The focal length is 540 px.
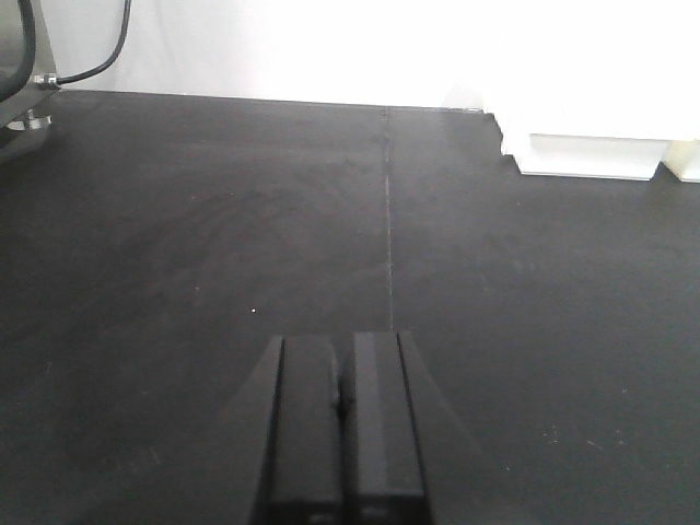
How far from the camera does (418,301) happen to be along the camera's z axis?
37.8cm

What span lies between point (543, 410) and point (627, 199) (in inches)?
11.86

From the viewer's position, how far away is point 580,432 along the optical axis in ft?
0.946

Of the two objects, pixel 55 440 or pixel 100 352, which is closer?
pixel 55 440

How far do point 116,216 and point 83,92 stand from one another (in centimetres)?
36.1

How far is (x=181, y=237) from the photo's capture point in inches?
17.24

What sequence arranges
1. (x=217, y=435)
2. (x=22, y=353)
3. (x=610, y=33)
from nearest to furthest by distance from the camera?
(x=217, y=435) → (x=22, y=353) → (x=610, y=33)

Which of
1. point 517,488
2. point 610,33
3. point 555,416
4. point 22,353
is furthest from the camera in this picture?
point 610,33

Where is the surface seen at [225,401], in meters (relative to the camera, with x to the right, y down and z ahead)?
(-0.063, 0.091, 0.299)

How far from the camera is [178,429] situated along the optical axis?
282 millimetres

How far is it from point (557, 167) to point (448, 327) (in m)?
0.269

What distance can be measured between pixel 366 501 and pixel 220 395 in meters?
0.250

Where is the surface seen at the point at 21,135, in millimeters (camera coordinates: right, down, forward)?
(-357, -116, 605)

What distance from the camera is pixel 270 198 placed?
0.500 metres

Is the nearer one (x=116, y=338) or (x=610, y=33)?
(x=116, y=338)

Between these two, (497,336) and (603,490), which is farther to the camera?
(497,336)

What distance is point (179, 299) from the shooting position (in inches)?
14.65

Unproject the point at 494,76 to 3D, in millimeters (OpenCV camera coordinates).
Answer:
(201, -210, 696)

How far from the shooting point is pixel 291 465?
0.077 m

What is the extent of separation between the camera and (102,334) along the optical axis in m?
0.341

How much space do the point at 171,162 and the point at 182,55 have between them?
234 millimetres

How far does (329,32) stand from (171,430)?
1.816ft

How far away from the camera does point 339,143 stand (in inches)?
24.21
